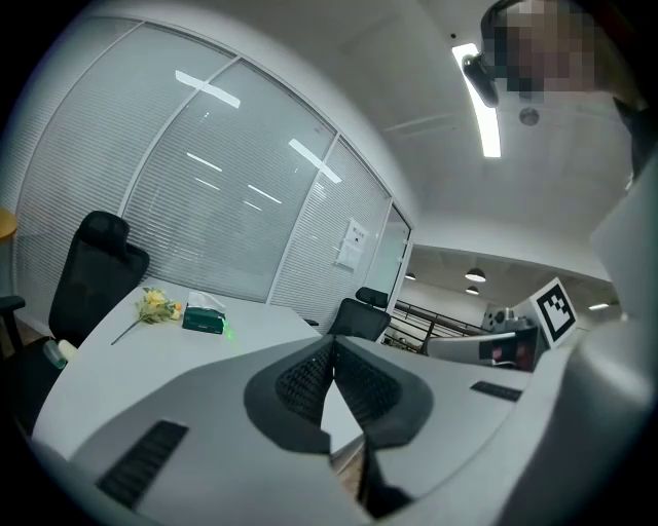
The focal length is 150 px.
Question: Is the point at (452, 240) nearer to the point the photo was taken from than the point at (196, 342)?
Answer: no

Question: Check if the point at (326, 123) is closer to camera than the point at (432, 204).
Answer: yes

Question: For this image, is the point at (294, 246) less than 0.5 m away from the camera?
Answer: no

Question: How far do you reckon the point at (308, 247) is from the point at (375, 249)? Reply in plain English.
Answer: About 0.98 m, straight-line.

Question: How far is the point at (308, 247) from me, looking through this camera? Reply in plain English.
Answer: Its depth is about 1.27 m.

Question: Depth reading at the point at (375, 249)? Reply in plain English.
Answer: Around 1.91 m.

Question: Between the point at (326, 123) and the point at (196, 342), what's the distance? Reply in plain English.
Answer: The distance is about 1.77 m.

